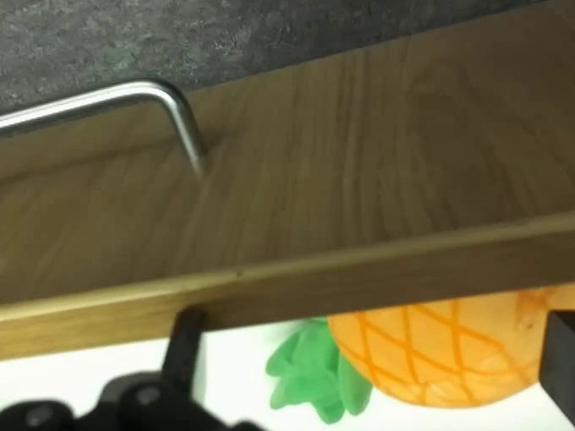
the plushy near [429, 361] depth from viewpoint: 21 cm
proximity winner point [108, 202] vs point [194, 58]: point [108, 202]
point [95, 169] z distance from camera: 23 cm
